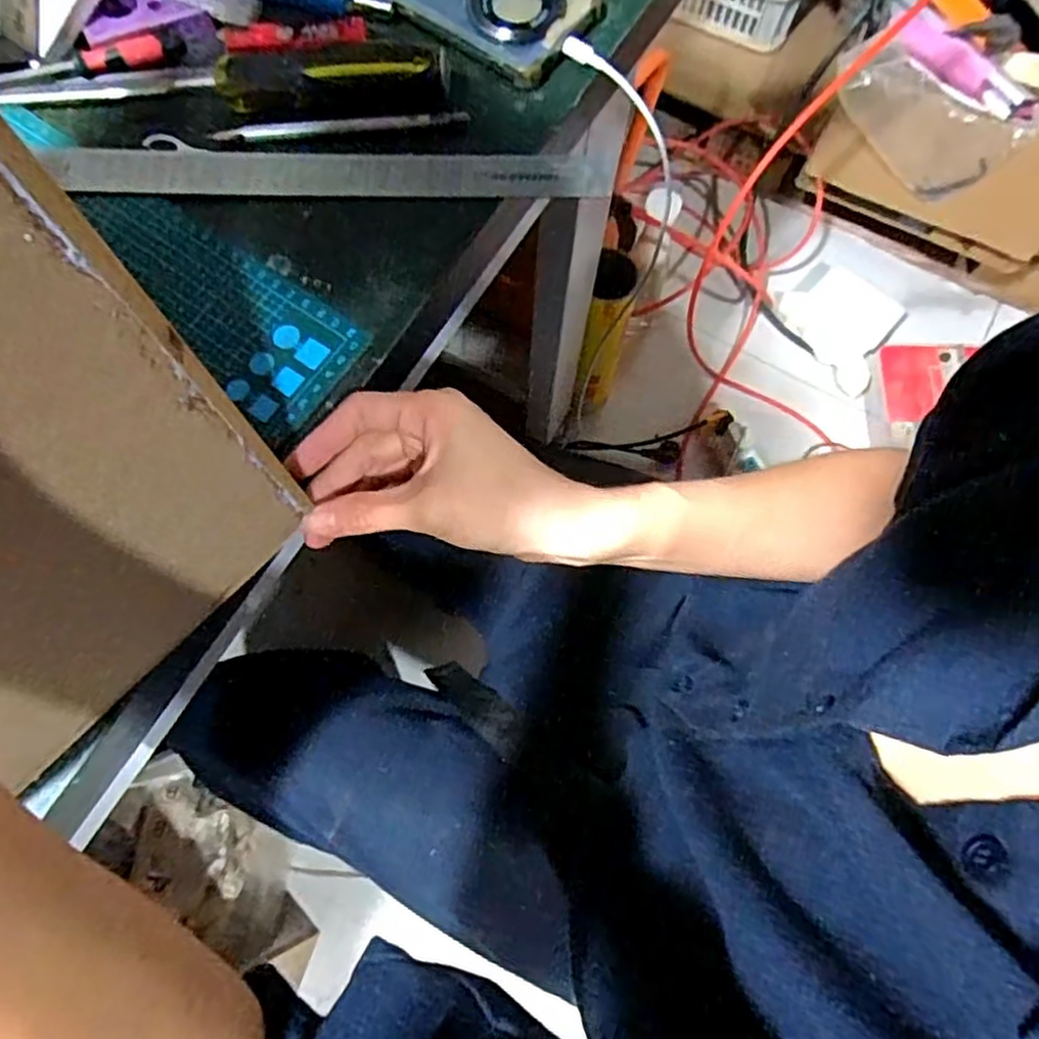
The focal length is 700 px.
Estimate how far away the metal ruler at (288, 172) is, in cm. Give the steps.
Edges: (44, 168), (609, 179)
Actual span across the view: about 31.5 cm
Span in pixels = sqrt((609 - 44)^2 + (179 - 168)^2) = 565 px
Distance = focal length * actual span / span in pixels = 700 * 31.5 / 565 = 39.0 cm
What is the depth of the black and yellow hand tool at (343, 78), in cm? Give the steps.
Edges: (215, 86), (441, 70)
Actual span across the view: about 12.7 cm
Span in pixels = sqrt((441 - 215)^2 + (86 - 70)^2) = 227 px
Distance = focal length * actual span / span in pixels = 700 * 12.7 / 227 = 39.2 cm
